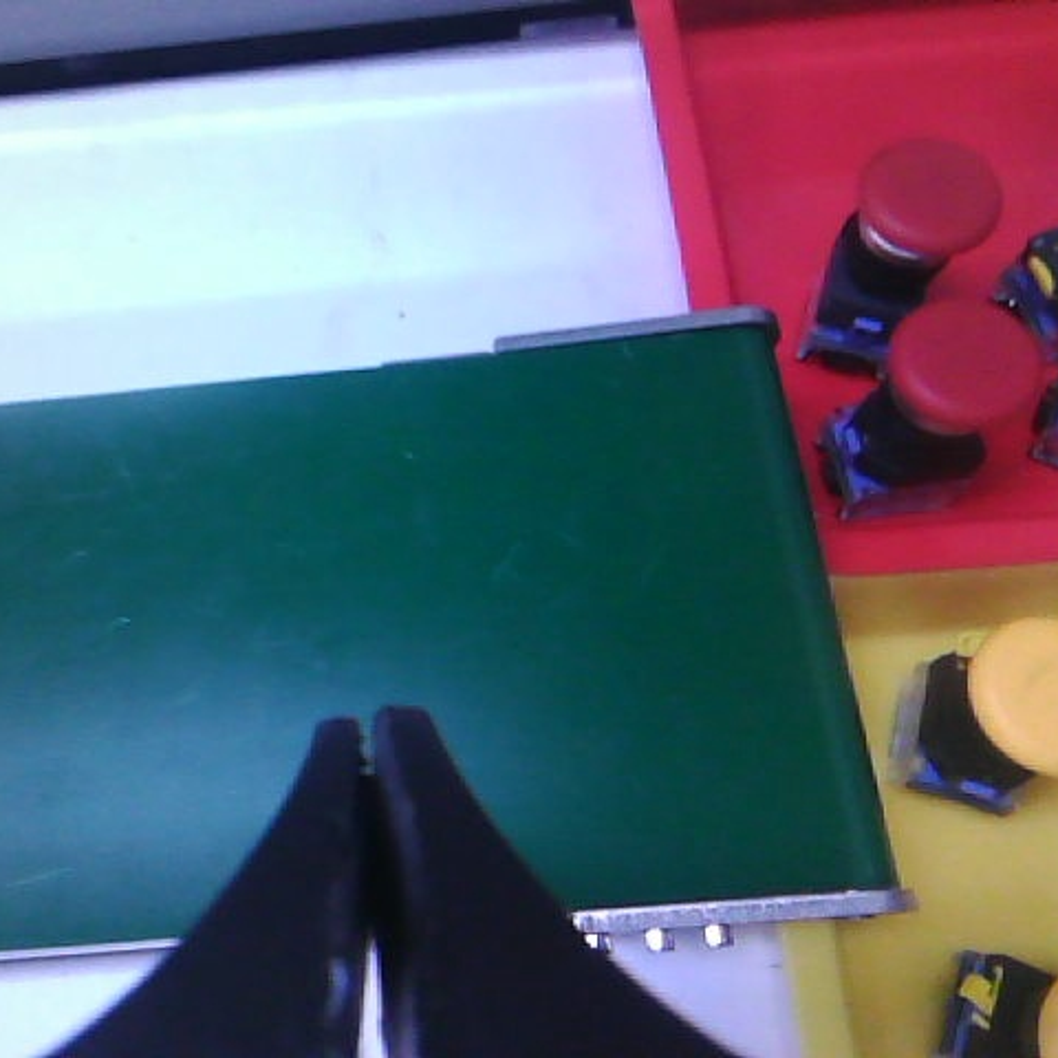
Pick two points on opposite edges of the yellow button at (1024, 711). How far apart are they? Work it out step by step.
Actual size ~ 3.4 cm
Edges: (1024, 620), (1024, 765)
Size in pixels = 765 - 620 = 145 px
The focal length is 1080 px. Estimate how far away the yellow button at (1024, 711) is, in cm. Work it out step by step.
Distance = focal length * actual size / size in pixels = 1080 * 3.4 / 145 = 25.3 cm
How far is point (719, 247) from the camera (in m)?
0.357
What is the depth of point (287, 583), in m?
0.288
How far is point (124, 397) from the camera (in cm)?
31.1
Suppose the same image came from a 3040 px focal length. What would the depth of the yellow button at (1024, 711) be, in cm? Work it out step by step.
Distance = focal length * actual size / size in pixels = 3040 * 3.4 / 145 = 71.3 cm
